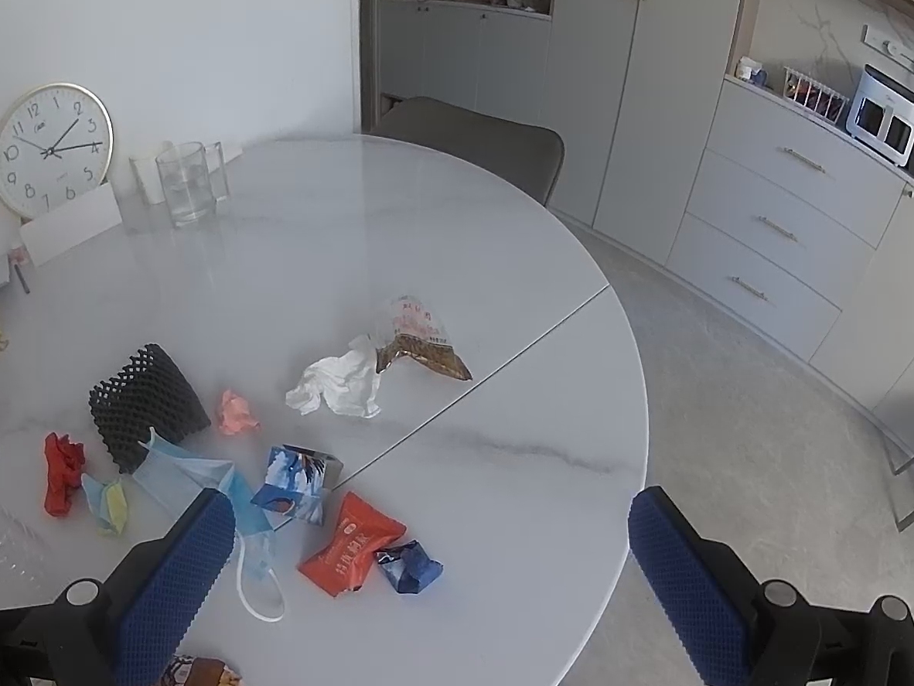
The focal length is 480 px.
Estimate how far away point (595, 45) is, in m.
1.59
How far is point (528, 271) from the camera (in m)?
0.62
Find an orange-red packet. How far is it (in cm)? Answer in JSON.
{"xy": [339, 570], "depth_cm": 32.3}
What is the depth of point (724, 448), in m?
1.32
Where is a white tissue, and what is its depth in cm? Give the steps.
Pixel: (347, 381)
Edges: (301, 377), (380, 377)
Size in the image = 380 - 301 = 79 px
Actual size: about 7.5 cm
Depth = focal length * actual size / size in the image = 480 * 7.5 / 79 = 45.6 cm
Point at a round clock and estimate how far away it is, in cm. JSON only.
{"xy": [51, 151], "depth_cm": 58.5}
